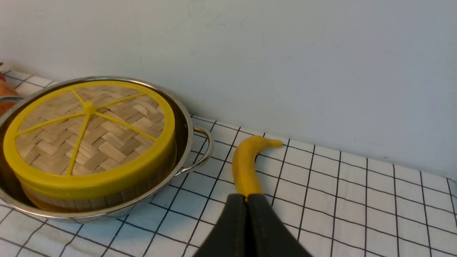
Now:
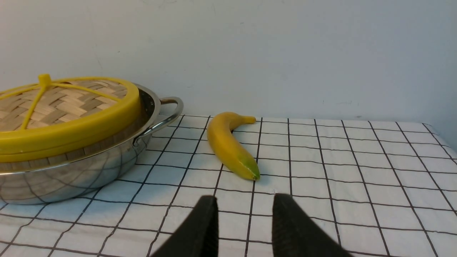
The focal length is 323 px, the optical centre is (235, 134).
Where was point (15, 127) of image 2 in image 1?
[62, 170]
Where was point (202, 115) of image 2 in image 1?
[233, 127]
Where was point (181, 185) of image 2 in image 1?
[200, 219]
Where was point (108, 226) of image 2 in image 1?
[134, 256]
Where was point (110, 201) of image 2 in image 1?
[138, 227]
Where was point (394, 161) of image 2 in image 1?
[402, 227]
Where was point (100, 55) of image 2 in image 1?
[141, 54]
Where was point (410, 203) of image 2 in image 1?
out of view
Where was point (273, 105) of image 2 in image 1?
[302, 131]
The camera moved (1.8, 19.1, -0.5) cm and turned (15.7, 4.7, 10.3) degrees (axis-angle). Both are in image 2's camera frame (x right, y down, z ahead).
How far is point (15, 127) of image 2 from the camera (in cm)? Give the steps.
Same point in image 1: (62, 170)
Lens distortion: small
With the camera's turn undone = (62, 170) rotated by (-15.7, -4.7, -10.3) degrees = (28, 308)
Shift in y = 308 - 127 = 181 px
Pixels from centre = 308 - 134 = 174 px
Depth = (focal length * move down - pixels from centre * move ahead) / shift = (323 * 19.1 - 174 * (-0.5)) / 181 = (6169.3 - (-87)) / 181 = 6256.3 / 181 = 34.6 cm
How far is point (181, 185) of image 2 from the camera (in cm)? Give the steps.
Same point in image 1: (200, 219)
Lens distortion: small
With the camera's turn undone = (200, 219) rotated by (-15.7, -4.7, -10.3) degrees = (193, 334)
Shift in y = 334 - 185 = 149 px
Pixels from centre = 334 - 134 = 200 px
Depth = (focal length * move down - pixels from centre * move ahead) / shift = (323 * 19.1 - 200 * (-0.5)) / 149 = (6169.3 - (-100)) / 149 = 6269.3 / 149 = 42.1 cm
